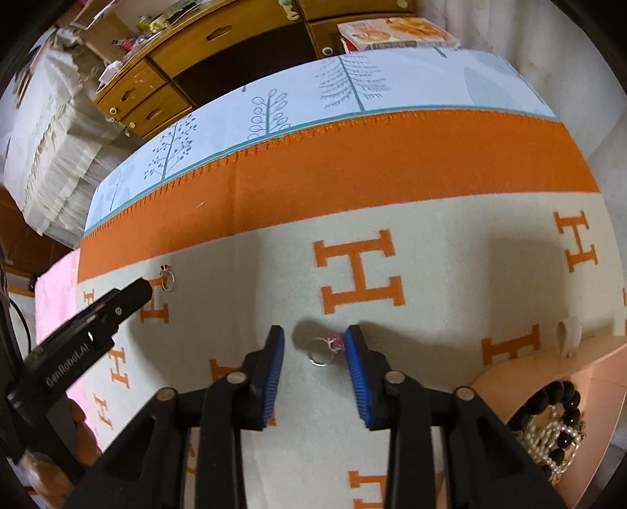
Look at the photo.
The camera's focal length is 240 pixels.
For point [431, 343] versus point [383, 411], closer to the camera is point [383, 411].
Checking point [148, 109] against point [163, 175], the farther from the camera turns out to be point [148, 109].
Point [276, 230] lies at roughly 155 millimeters from the camera.
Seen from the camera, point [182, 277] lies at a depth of 171 millimeters.
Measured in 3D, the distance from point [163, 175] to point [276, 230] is 171 millimeters.
